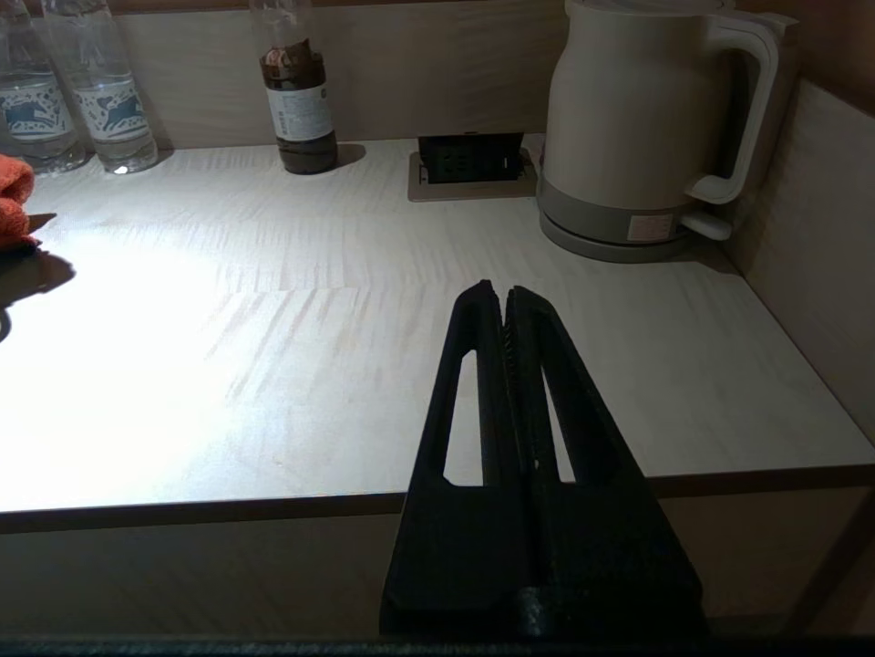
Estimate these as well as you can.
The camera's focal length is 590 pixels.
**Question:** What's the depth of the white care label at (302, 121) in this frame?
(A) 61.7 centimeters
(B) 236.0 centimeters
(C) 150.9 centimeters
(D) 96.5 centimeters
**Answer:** (A)

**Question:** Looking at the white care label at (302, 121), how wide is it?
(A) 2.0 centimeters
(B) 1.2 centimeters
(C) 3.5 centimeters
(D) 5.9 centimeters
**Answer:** (D)

